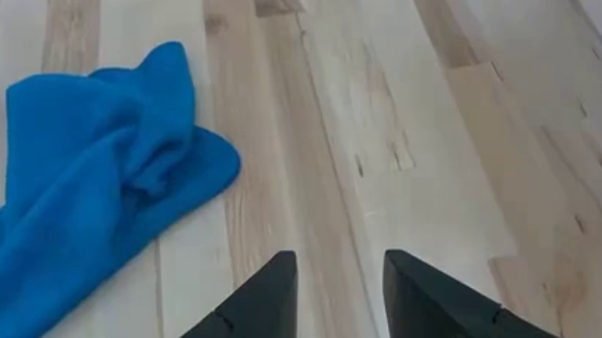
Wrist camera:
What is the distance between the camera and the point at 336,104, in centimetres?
35.5 centimetres
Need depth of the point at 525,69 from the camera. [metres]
0.366 metres
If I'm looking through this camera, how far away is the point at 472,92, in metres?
0.357 metres
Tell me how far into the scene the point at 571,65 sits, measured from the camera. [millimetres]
367 millimetres
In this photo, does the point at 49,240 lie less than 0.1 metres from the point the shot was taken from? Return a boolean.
false
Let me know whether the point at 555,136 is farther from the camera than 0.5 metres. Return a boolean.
false
